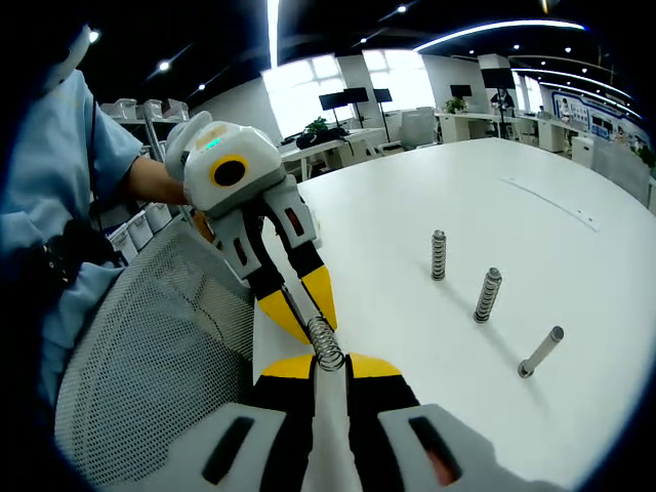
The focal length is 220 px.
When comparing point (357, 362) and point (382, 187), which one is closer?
point (357, 362)

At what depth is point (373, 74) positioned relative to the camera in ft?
11.321

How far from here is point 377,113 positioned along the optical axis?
12.706ft

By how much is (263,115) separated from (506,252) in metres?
4.767

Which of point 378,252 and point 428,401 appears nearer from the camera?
point 428,401

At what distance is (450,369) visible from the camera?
143 millimetres

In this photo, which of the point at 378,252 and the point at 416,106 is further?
the point at 416,106

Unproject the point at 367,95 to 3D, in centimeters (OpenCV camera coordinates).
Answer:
(73.1, -328.4, 358.0)

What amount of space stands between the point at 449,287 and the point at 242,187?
226 millimetres

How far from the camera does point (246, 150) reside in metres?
0.125

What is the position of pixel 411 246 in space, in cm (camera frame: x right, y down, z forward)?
(11.1, -1.1, 28.9)

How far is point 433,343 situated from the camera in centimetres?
16.9

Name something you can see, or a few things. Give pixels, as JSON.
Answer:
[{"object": "grey mesh chair", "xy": [144, 347]}]

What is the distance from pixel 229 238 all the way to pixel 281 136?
4.605 m

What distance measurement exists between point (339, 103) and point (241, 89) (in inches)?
83.37

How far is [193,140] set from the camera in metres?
0.124

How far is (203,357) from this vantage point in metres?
0.213

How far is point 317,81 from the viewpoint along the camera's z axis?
11.361 feet
